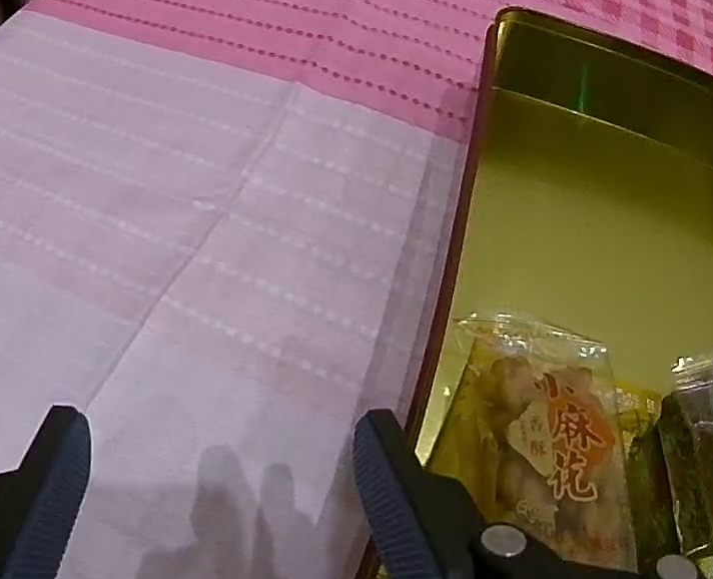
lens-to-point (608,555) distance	143 mm
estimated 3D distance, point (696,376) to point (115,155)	235 mm
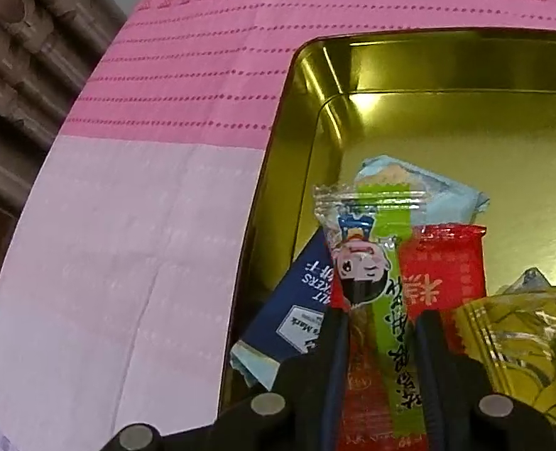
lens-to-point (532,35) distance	155 mm
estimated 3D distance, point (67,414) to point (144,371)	77 mm
